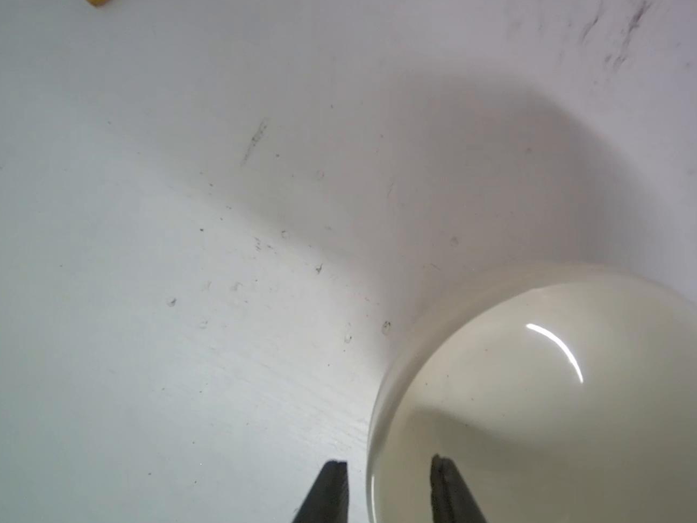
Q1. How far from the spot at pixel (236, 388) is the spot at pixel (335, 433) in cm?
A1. My estimate is 4.6 cm.

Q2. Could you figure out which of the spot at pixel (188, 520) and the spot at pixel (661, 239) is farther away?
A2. I think the spot at pixel (188, 520).

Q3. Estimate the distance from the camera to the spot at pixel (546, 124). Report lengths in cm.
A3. Depth: 13.9 cm.

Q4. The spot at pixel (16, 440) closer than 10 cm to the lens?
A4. no

